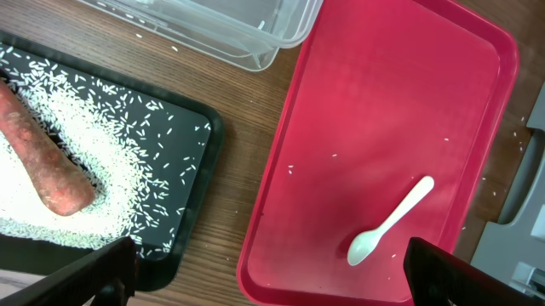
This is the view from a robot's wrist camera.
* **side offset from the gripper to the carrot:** Left: 6.9 inches
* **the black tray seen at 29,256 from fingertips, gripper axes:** Left: 8.8 inches / down: 4.8 inches / forward: 4.4 inches
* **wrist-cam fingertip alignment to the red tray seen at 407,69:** Right: 6.5 inches / up: 0.7 inches
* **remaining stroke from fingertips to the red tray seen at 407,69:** 11.0 inches
